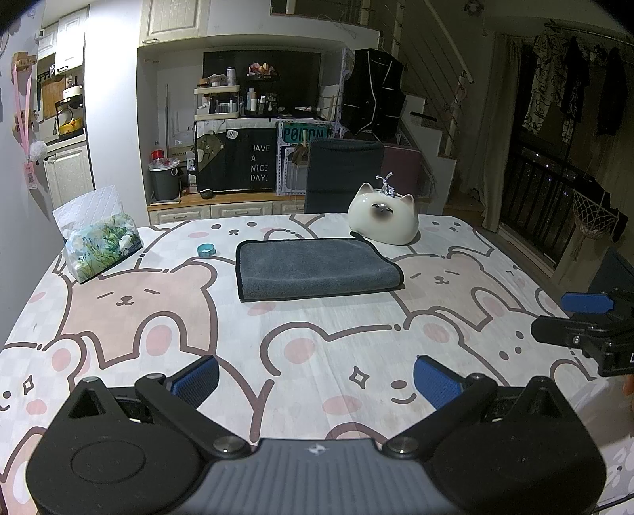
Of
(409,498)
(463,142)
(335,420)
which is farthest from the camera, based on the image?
(463,142)

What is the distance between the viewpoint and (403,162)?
6.403 ft

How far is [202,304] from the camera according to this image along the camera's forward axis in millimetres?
461

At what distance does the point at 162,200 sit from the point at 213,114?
30.25 inches

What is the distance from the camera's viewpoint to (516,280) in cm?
61.4

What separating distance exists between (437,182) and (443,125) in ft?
1.743

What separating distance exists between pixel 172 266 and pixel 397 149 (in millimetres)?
1857

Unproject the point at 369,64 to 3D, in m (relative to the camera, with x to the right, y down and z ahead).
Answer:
(0.374, -1.567, 1.600)

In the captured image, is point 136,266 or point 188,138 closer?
point 136,266

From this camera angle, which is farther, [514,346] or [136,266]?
[136,266]

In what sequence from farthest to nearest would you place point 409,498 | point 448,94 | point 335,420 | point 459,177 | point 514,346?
1. point 459,177
2. point 448,94
3. point 514,346
4. point 335,420
5. point 409,498

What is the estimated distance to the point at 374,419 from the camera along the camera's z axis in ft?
1.081

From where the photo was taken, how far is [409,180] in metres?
2.070

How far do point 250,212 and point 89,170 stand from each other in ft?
4.458

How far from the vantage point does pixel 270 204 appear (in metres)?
2.180

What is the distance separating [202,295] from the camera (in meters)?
0.479

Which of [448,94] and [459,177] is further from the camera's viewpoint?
[459,177]

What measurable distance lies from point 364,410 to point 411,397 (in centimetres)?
6.8

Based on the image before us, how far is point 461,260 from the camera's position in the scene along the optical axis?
25.79 inches

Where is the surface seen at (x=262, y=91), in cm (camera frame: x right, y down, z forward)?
(-39.2, -145.4, 179.8)

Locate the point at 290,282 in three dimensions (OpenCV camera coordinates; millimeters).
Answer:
(-42, -11, 486)

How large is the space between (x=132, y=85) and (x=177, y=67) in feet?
1.753

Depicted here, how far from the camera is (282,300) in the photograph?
486 millimetres
